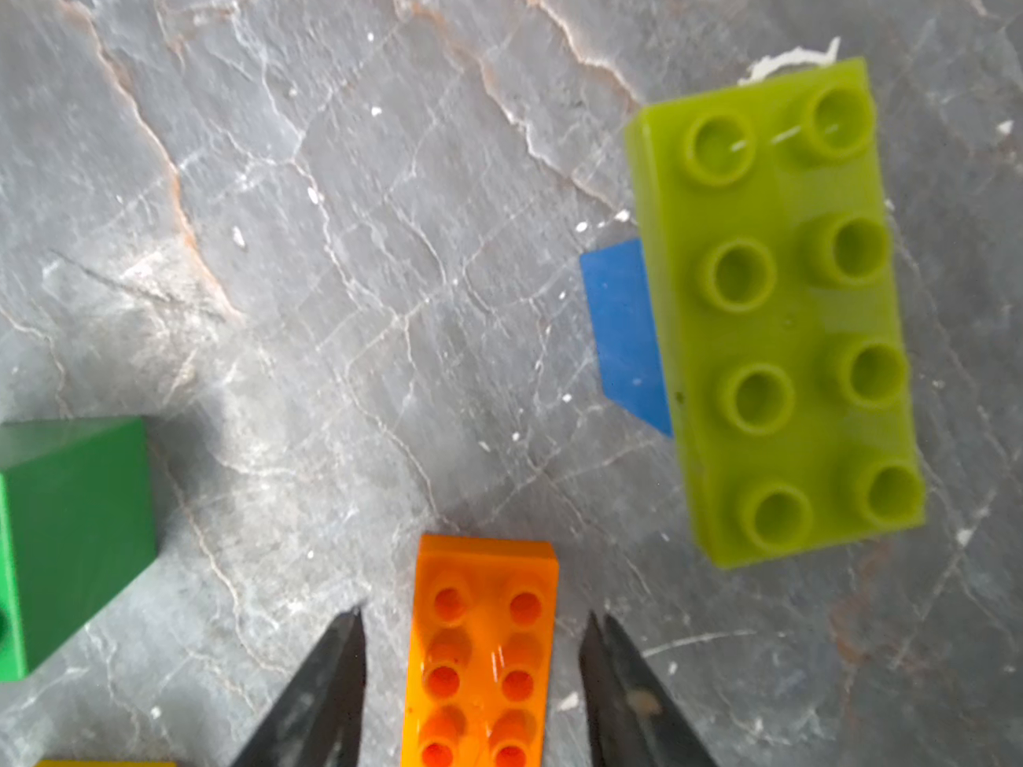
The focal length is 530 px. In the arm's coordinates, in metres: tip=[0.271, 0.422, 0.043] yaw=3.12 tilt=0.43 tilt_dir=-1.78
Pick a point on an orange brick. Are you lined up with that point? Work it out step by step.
Orange brick: at (487, 585)
Going straight down, the gripper lands at: (479, 588)
Gap right in the image ≈ 0.001 m
Gap up in the image ≈ 0.001 m
Image right, in the arm's axes = (cos(yaw), sin(yaw)) = (cos(3.12), sin(3.12)) = (-1.000, 0.022)
Image up, in the arm's axes = (-sin(yaw), cos(yaw)) = (-0.022, -1.000)
Move = gap right · image right + gap up · image up = 0.001 · (-1.000, 0.022) + 0.001 · (-0.022, -1.000) = (-0.001, -0.001) m
New position = tip + move = (0.271, 0.422) + (-0.001, -0.001) = (0.270, 0.421) m
Distance to move = √((-0.001)² + (-0.001)²) = 0.001 m
Lined up (within 0.02 m)? 0.001 < 0.02, so yes
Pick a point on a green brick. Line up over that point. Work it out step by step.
Green brick: at (754, 163)
Going straight down, the gripper lands at: (479, 588)
Gap right in the image ≈ 0.033 m
Gap up in the image ≈ 0.074 m
Image right, in the arm's axes = (cos(yaw), sin(yaw)) = (cos(3.12), sin(3.12)) = (-1.000, 0.022)
Image up, in the arm's axes = (-sin(yaw), cos(yaw)) = (-0.022, -1.000)
Move = gap right · image right + gap up · image up = 0.033 · (-1.000, 0.022) + 0.074 · (-0.022, -1.000) = (-0.035, -0.073) m
New position = tip + move = (0.271, 0.422) + (-0.035, -0.073) = (0.236, 0.349) m
Distance to move = √((-0.035)² + (-0.073)²) = 0.081 m
Lined up before the move (within 0.02 m)? 0.081 ≥ 0.02, so no
